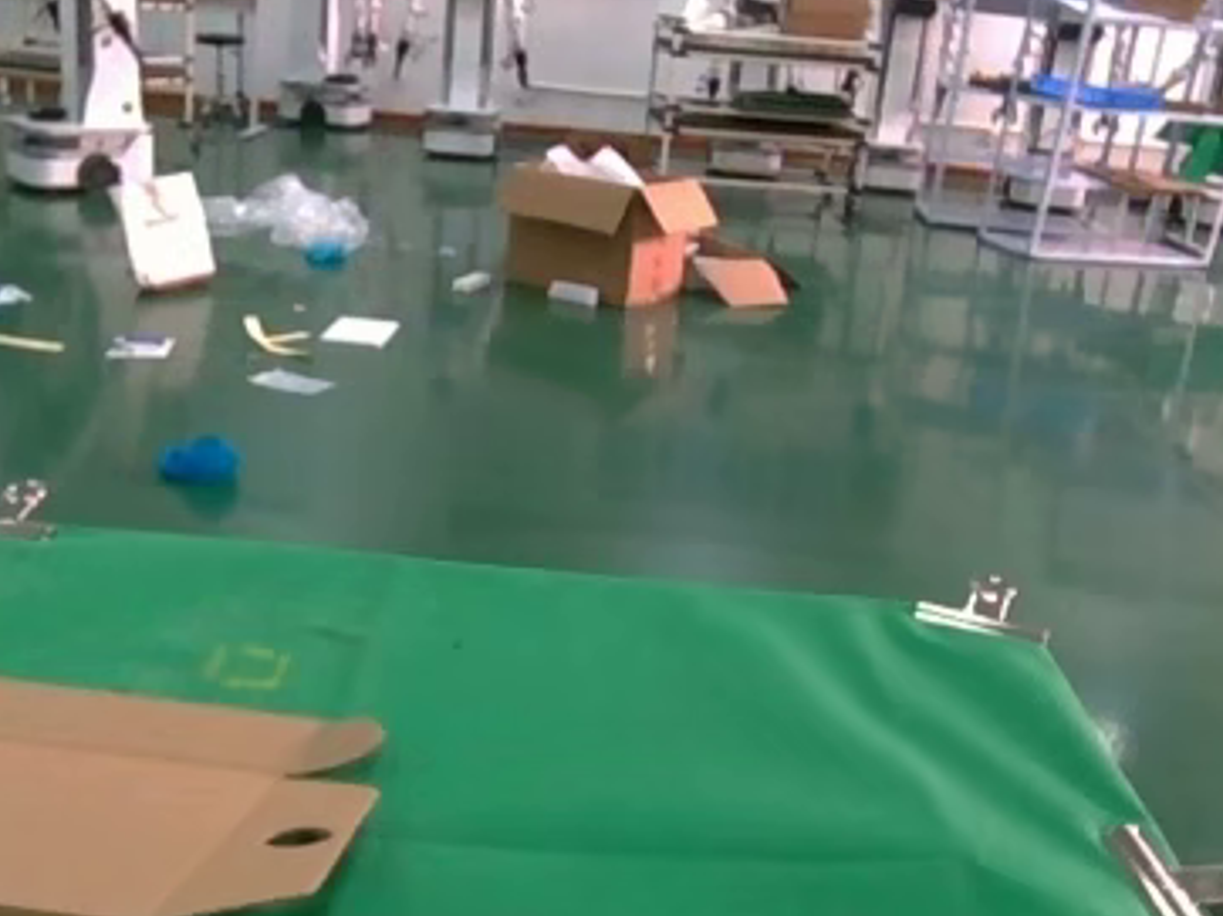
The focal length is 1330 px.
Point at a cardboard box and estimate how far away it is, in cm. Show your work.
Position in the image: (819, 11)
Edges: (782, 13), (866, 13)
Span in pixels = 866 - 782 = 84 px
Physical span: about 37.8 cm
Depth = focal length * physical span / span in pixels = 1330 * 37.8 / 84 = 598.5 cm
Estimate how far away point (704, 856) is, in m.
0.55
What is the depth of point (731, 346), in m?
4.10
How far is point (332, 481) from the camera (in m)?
2.86
